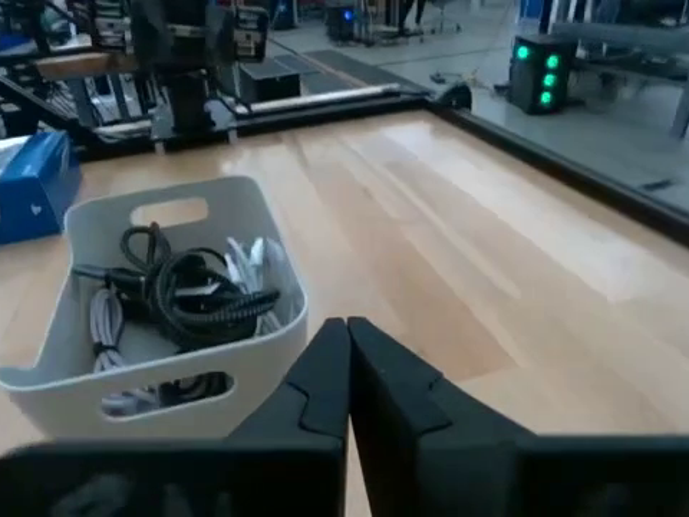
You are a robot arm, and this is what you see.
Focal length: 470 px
**Out of the spot at x=395, y=397 and the spot at x=682, y=368, which is closer in? Return JSON.**
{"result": "spot at x=395, y=397"}

**Depth reading at the spot at x=514, y=359 (centimetres)? Return JSON.**
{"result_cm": 30.2}

**Tell me the distance between the camera and the spot at x=540, y=264. Measure in centimetres. Return JSON.**
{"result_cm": 38.8}

**In this photo, does the spot at x=108, y=194 lie less than 30 cm from the point the shot was taken from? Return JSON.**
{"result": false}

**Could you estimate how much farther the spot at x=643, y=86 is from the camera than the spot at x=101, y=308 (centimetres)? Return JSON.**
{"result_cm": 326.6}

**How far is the spot at x=682, y=368 away from the spot at x=540, y=264 (centimetres)? Return JSON.**
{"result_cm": 12.1}

